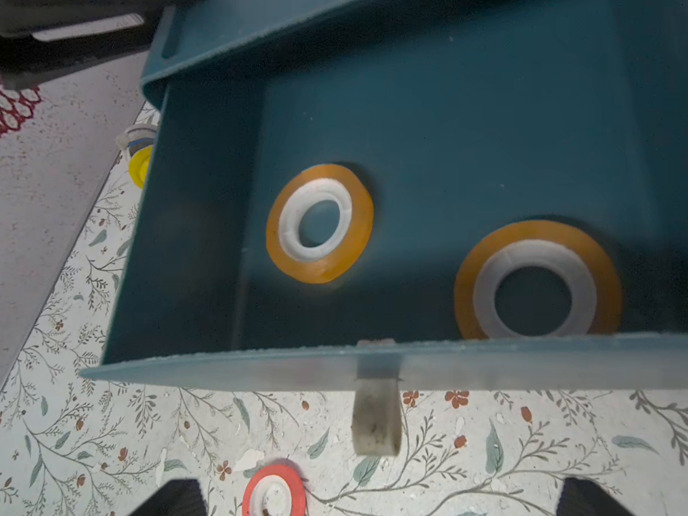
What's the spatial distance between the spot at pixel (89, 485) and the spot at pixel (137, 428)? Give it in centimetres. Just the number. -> 7.1
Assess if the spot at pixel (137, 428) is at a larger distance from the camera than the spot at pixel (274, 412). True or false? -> true
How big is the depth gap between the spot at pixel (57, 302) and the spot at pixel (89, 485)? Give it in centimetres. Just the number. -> 15.2
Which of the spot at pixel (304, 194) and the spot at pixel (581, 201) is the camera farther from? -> spot at pixel (304, 194)
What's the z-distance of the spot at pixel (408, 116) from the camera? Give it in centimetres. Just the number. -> 19.0
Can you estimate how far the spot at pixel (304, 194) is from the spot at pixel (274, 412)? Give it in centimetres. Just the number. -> 22.0
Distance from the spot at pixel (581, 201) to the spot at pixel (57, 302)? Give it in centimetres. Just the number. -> 63.4
